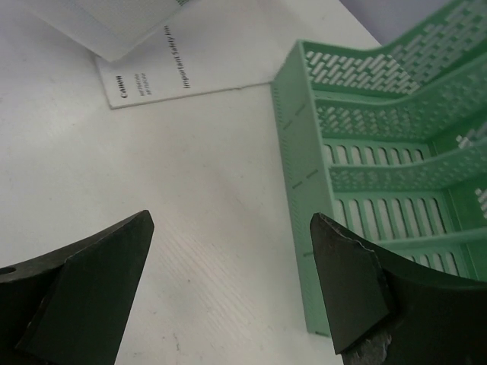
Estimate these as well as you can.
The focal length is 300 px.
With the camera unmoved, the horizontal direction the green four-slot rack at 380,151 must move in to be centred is left.
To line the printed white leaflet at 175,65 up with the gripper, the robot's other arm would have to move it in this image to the right.
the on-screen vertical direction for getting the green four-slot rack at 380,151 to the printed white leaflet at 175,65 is up
